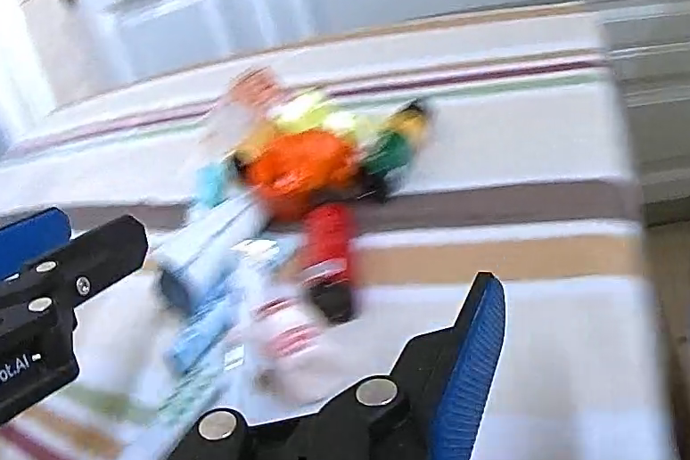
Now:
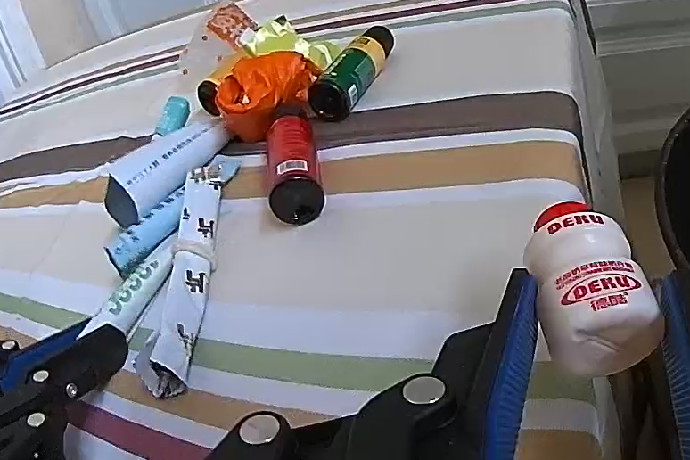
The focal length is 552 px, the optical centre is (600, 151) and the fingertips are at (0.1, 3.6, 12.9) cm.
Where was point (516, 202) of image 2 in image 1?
[573, 301]
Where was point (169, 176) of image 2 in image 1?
[218, 262]
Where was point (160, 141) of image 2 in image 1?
[203, 220]
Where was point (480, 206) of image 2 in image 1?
[535, 305]
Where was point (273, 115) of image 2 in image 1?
[313, 198]
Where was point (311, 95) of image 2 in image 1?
[350, 176]
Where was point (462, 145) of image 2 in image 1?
[511, 237]
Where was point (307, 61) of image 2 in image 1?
[343, 138]
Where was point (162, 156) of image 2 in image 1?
[208, 239]
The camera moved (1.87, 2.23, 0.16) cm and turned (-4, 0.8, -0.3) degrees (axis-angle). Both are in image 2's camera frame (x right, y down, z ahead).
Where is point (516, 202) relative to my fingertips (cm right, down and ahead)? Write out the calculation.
Same point in image 1: (573, 301)
Lens distortion: small
Corrected for the turn = (573, 301) rotated by (4, -0.8, 0.3) degrees = (565, 260)
Parallax in y = 260 − 202 = 58 px
Pixels from centre = 260 − 151 = 109 px
Depth = (focal length × move down − pixels from centre × move ahead) ÷ parallax = (552 × 2.23 − 109 × 0.16) ÷ 58 = (1230.96 − 17.44) ÷ 58 = 1213.52 ÷ 58 = 20.9 cm
Right of the camera = (x − centre x) × depth ÷ focal length = (516 − 600) × 20.9 ÷ 552 = -3.2 cm
Down from the camera = (y − centre y) × depth ÷ focal length = (202 − 151) × 20.9 ÷ 552 = 1.9 cm
Offset = (right, down, depth) − fingertips = (-3.2, 1.9, 20.9) − (0.1, 3.6, 12.9) = (-3.3, -1.7, 8.0) cm
Between the fingers? no
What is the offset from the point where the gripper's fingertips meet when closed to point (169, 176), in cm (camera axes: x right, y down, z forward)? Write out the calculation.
Same point in image 1: (218, 262)
Lens distortion: too large to triangulate
Depth ≈ 19.7 cm
Right of the camera ≈ -19.9 cm
Down from the camera ≈ 1.2 cm
Offset = (right, down, depth) − fingertips = (-19.9, 1.2, 19.7) − (0.1, 3.6, 12.9) = (-20.0, -2.4, 6.8) cm
Between the fingers? no
